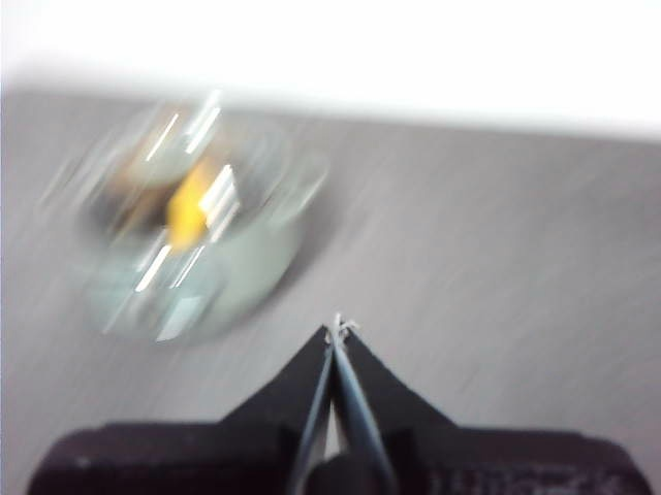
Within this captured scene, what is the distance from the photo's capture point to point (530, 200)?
67.5 centimetres

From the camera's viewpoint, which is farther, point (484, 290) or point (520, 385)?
point (484, 290)

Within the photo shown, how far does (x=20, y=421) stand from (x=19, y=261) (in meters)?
0.242

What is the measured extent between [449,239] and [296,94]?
463 mm

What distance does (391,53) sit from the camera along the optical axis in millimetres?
806

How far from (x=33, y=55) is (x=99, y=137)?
385 mm

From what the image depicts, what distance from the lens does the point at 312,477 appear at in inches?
3.60

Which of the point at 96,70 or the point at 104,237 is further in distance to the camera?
the point at 96,70

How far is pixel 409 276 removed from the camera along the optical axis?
0.581 meters

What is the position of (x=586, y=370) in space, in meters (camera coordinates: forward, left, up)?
(0.480, -0.254, -0.128)

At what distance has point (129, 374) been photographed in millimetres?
493

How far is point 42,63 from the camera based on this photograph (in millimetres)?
1013

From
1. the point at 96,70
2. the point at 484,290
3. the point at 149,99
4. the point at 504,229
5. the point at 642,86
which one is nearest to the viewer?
the point at 484,290

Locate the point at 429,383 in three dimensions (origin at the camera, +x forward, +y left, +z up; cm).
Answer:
(47.8, -9.3, -14.1)

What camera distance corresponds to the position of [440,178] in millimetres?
717

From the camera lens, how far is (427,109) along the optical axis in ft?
2.803

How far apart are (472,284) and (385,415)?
51.1 cm
